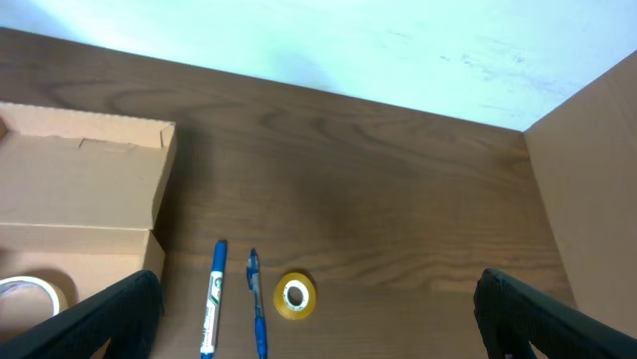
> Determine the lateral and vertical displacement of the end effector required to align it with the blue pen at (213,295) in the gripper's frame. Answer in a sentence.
It's 5.1 inches to the left and 9.0 inches down in the gripper's frame.
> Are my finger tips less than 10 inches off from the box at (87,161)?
No.
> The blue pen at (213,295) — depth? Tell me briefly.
About 15.8 inches.
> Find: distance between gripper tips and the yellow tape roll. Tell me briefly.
I estimate 13.7 inches.
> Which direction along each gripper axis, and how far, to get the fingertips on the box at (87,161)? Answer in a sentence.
Move 10.8 inches to the left, 2.7 inches down and 11.1 inches forward.
